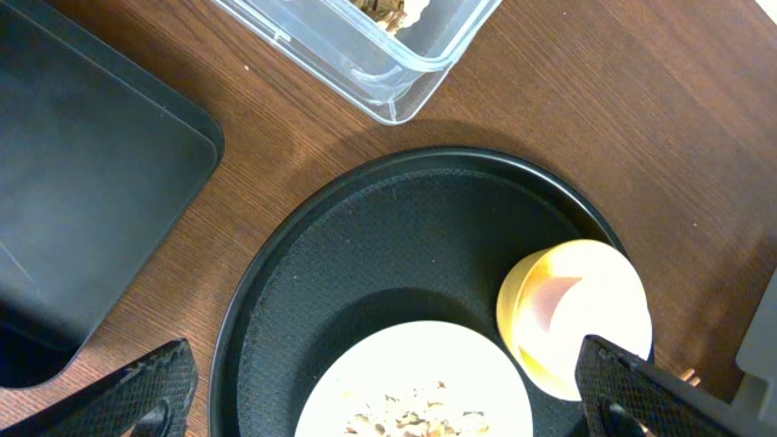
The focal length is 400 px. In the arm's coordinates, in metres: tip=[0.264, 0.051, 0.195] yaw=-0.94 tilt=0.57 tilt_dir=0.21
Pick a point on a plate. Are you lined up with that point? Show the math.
Plate: at (413, 389)
Where the gripper would land: (316, 280)
Offset right in the picture ≈ 0.074 m
Offset up in the picture ≈ -0.084 m
Picture right, in the arm's axes = (cos(yaw), sin(yaw)) = (cos(-0.94), sin(-0.94)) = (0.590, -0.808)
Picture up, in the arm's axes = (-sin(yaw), cos(yaw)) = (0.808, 0.590)
Move = offset right × picture right + offset up × picture up = 0.074 × (0.590, -0.808) + (-0.084) × (0.808, 0.590) = (-0.024, -0.109) m
New position = tip + move = (0.264, 0.051) + (-0.024, -0.109) = (0.240, -0.058) m
Length of the move = √((-0.024)² + (-0.109)²) = 0.112 m
Lined up (within 0.02 m)? 0.112 ≥ 0.02, so no
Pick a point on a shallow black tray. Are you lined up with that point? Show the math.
Shallow black tray: at (73, 194)
Where the gripper would land: (316, 280)
Offset right in the picture ≈ -0.158 m
Offset up in the picture ≈ 0.057 m
Picture right, in the arm's axes = (cos(yaw), sin(yaw)) = (cos(-0.94), sin(-0.94)) = (0.590, -0.808)
Picture up, in the arm's axes = (-sin(yaw), cos(yaw)) = (0.808, 0.590)
Move = offset right × picture right + offset up × picture up = -0.158 × (0.590, -0.808) + 0.057 × (0.808, 0.590) = (-0.047, 0.161) m
New position = tip + move = (0.264, 0.051) + (-0.047, 0.161) = (0.217, 0.212) m
Length of the move = √((-0.047)² + 0.161²) = 0.168 m
Lined up (within 0.02 m)? 0.168 ≥ 0.02, so no
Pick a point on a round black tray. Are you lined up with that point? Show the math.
Round black tray: at (389, 231)
Where the gripper would land: (316, 280)
Offset right in the picture ≈ 0.054 m
Offset up in the picture ≈ 0.037 m
Picture right, in the arm's axes = (cos(yaw), sin(yaw)) = (cos(-0.94), sin(-0.94)) = (0.590, -0.808)
Picture up, in the arm's axes = (-sin(yaw), cos(yaw)) = (0.808, 0.590)
Move = offset right × picture right + offset up × picture up = 0.054 × (0.590, -0.808) + 0.037 × (0.808, 0.590) = (0.062, -0.022) m
New position = tip + move = (0.264, 0.051) + (0.062, -0.022) = (0.326, 0.029) m
Length of the move = √(0.062² + (-0.022)²) = 0.066 m
Lined up (within 0.02 m)? 0.066 ≥ 0.02, so no
